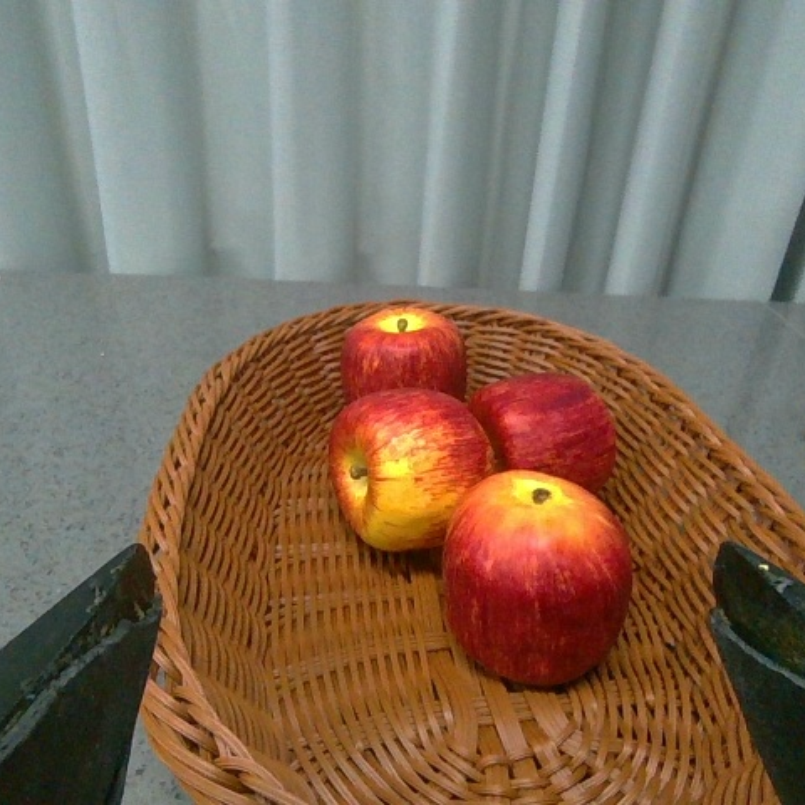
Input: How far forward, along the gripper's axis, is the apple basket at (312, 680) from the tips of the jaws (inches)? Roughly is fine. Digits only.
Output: 3
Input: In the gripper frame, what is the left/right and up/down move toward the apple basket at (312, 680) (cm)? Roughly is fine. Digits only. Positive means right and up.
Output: [-3, -14]
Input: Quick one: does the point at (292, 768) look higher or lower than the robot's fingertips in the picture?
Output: lower
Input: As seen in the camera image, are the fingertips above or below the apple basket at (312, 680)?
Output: above
